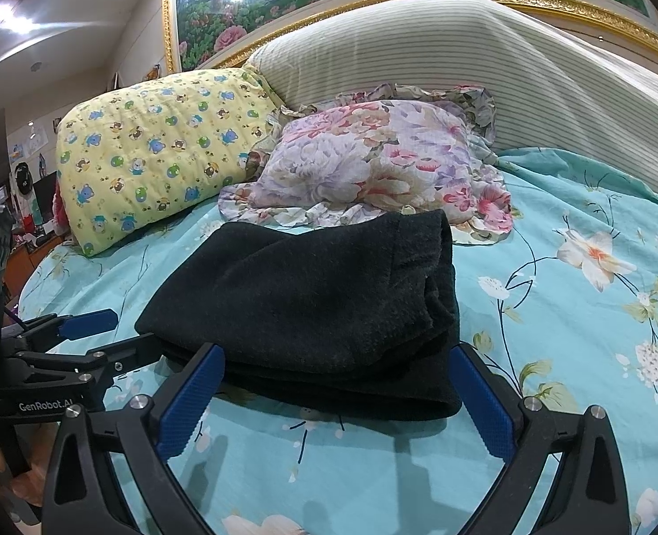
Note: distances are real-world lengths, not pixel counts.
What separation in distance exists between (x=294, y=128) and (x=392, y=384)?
0.493 meters

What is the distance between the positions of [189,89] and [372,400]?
0.642 m

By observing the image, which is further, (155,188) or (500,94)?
(155,188)

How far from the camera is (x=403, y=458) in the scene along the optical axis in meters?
0.123

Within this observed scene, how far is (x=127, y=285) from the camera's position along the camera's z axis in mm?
322

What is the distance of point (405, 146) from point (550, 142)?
0.870 ft

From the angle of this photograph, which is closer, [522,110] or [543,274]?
[543,274]

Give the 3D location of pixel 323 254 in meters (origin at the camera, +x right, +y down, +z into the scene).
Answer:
(-0.003, -0.009, 0.178)

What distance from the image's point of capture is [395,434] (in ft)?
0.452

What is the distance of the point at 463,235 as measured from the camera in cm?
29.2

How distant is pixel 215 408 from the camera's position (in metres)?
0.166

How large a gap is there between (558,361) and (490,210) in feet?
0.752

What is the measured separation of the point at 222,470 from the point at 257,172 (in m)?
0.499

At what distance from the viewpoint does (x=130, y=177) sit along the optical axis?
1.214ft

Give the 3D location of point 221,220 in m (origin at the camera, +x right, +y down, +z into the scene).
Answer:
(-0.184, -0.080, 0.438)

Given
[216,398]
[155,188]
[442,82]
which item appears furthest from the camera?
[155,188]

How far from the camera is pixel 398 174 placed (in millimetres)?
343

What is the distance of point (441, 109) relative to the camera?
0.354 m

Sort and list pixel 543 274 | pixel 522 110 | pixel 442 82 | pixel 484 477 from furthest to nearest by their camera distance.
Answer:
pixel 442 82
pixel 522 110
pixel 543 274
pixel 484 477

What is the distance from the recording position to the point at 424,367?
131 millimetres

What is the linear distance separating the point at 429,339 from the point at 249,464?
131mm

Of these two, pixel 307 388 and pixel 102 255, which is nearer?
pixel 307 388

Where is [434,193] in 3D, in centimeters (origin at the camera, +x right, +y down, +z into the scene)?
(13.6, -9.5, 32.5)
